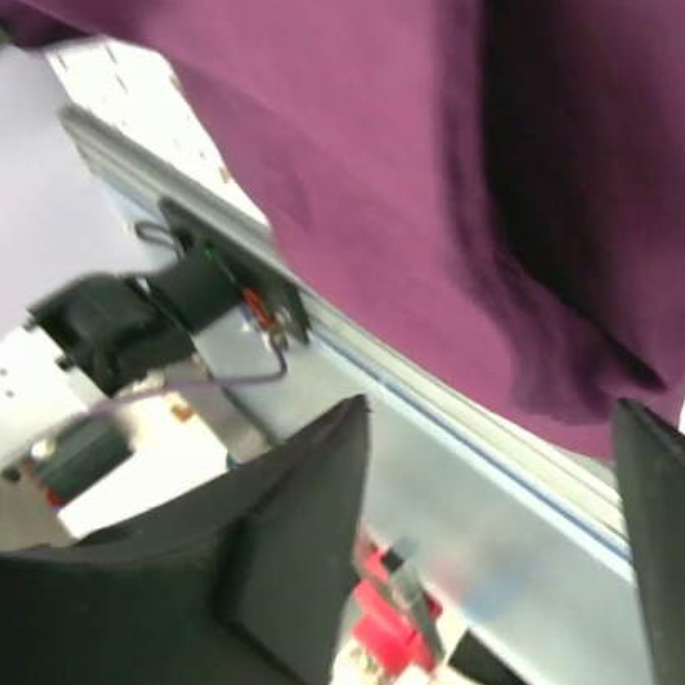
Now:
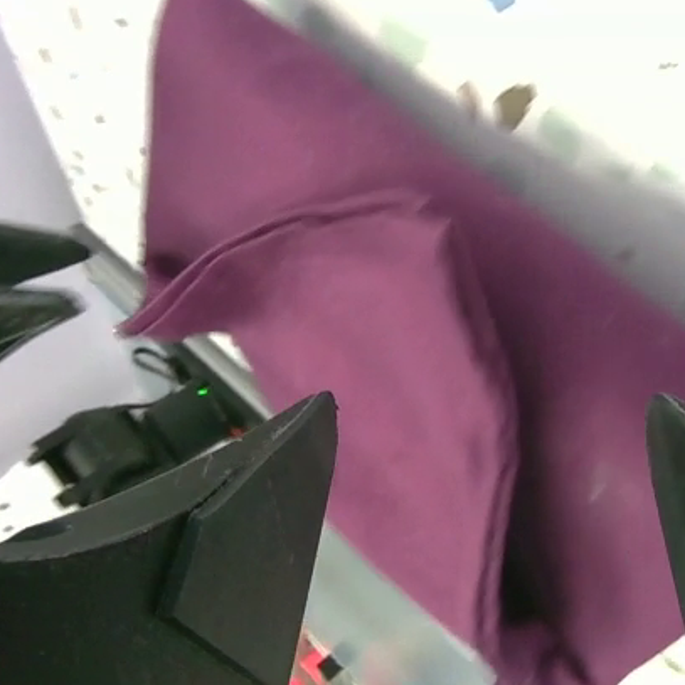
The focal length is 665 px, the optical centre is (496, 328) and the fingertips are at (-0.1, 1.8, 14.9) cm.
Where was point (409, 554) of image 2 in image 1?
[405, 300]
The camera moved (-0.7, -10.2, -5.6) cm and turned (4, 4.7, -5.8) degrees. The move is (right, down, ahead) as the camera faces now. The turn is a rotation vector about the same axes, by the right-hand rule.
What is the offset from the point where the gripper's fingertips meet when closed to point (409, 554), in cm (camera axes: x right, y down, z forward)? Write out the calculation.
Same point in image 1: (405, 300)
Lens distortion: small
With the camera's turn undone = (405, 300) rotated by (-4, -4.7, 5.8) degrees = (350, 334)
Shift in y = 334 − 554 = -220 px
Pixels from centre = 334 − 328 = 6 px
Depth = (focal length × move down − pixels from centre × move ahead) ÷ shift = (665 × (-10.2) − 6 × (-5.6)) ÷ (-220) = (-6783 − (-33.6)) ÷ (-220) = -6749.4 ÷ (-220) = 30.7 cm
Right of the camera = (x − centre x) × depth ÷ focal length = (409 − 496) × 30.7 ÷ 665 = -4.0 cm
Down from the camera = (y − centre y) × depth ÷ focal length = (554 − 328) × 30.7 ÷ 665 = 10.4 cm
From the fingertips = (right, down, depth) − fingertips = (-4.0, 10.4, 30.7) − (-0.1, 1.8, 14.9) = (-3.9, 8.6, 15.8) cm
Between the fingers? no
